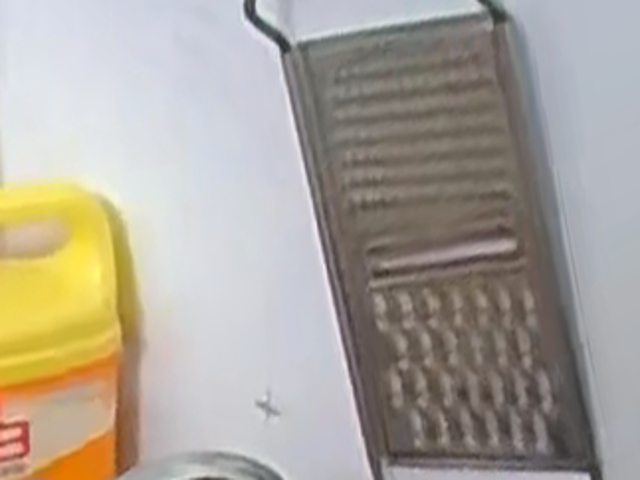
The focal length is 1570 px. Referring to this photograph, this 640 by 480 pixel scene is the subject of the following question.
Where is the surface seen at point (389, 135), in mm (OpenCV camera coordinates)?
(27, -40, 605)

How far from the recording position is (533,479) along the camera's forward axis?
0.605 m

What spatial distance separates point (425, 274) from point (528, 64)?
0.305 feet

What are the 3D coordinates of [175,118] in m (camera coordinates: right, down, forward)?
(-0.079, -0.067, 0.874)

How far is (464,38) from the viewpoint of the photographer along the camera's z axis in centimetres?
57.7

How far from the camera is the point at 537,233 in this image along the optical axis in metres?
0.574

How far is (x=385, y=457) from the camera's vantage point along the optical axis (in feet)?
2.155

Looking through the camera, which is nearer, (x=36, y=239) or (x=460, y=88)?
(x=460, y=88)

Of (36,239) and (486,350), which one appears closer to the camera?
(486,350)

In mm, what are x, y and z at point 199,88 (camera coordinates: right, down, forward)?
(-63, -79, 831)

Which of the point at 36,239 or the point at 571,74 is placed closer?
the point at 571,74

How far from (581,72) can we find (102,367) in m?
0.261

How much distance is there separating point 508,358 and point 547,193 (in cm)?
6.8

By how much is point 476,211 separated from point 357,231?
0.071m

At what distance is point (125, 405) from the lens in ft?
2.337

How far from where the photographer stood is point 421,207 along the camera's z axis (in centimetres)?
60.2

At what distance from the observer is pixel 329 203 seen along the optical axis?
65.7 centimetres

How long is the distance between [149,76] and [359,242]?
208mm

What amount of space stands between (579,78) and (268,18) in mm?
120

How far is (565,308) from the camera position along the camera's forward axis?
582mm

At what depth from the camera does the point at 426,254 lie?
1.999 ft
